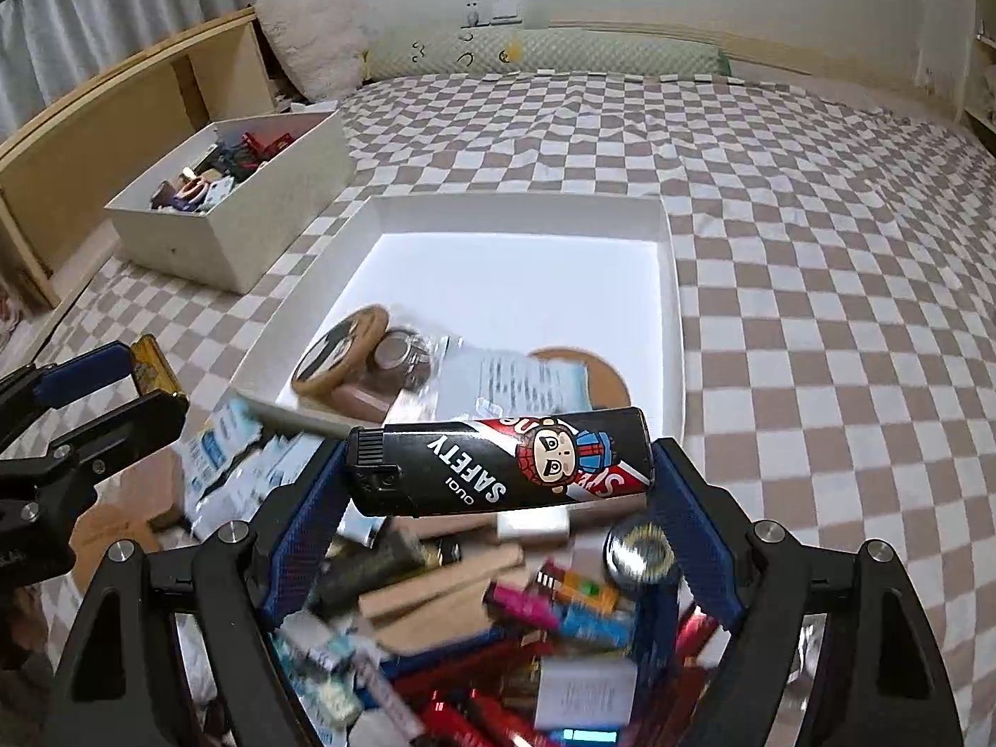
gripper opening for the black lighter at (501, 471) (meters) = 0.024
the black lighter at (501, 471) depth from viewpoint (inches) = 4.0
